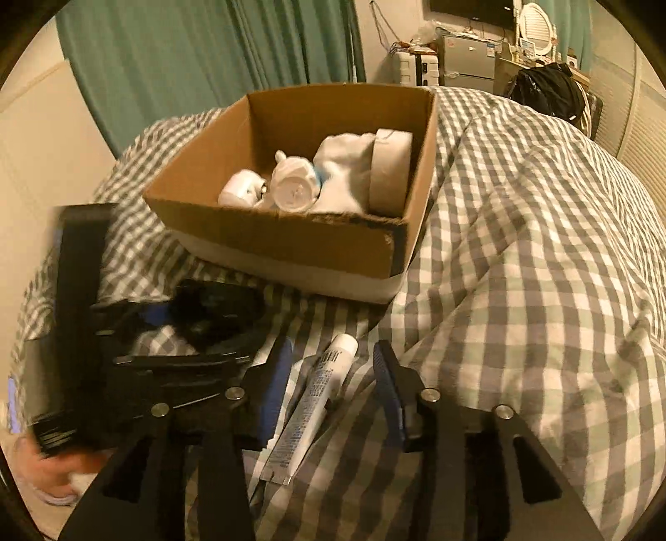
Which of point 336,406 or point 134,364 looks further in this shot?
point 336,406

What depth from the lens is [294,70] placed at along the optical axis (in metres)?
1.585

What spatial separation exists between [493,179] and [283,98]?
0.241 metres

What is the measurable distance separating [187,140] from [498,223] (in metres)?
0.437

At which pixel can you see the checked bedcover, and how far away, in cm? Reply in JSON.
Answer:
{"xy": [520, 249], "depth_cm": 11.7}

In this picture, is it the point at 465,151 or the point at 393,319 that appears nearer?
the point at 393,319

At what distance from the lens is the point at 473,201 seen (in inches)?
8.02

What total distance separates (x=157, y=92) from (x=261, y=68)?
1200mm

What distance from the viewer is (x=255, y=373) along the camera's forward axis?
0.089 metres

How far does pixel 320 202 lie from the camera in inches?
8.15

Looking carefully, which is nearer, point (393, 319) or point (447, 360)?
point (447, 360)

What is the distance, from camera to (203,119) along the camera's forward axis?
1.255 ft

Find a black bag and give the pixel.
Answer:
(545, 87)

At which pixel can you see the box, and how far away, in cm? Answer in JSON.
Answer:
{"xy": [300, 249], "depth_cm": 14.8}

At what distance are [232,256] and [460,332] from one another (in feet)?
0.545

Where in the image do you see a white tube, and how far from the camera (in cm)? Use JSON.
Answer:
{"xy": [312, 408], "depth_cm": 13.5}

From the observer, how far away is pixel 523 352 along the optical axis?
0.076 m

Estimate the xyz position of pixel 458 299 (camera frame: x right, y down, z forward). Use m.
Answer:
(0.078, 0.013, 0.146)

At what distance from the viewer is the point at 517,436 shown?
4.9 centimetres

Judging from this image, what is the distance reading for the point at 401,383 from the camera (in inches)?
3.25

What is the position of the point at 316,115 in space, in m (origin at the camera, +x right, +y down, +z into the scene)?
(-0.018, -0.182, 0.243)
